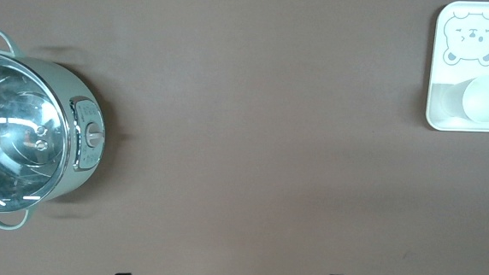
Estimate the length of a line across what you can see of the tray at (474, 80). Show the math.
Real span ≈ 22.4 cm
Opposite edges: (473, 131), (476, 2)
Apparent span = √((476 − 473)² + (131 − 2)²) = 129 px
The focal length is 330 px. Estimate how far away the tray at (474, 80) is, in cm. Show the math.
Distance from the camera = focal length × real span ÷ apparent span = 330 × 22.4 ÷ 129 = 57.3 cm
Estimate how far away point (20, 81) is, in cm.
52.5
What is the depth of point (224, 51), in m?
0.594
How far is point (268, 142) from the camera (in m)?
0.622
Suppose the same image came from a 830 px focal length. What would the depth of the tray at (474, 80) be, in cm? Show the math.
Distance from the camera = focal length × real span ÷ apparent span = 830 × 22.4 ÷ 129 = 144.1 cm
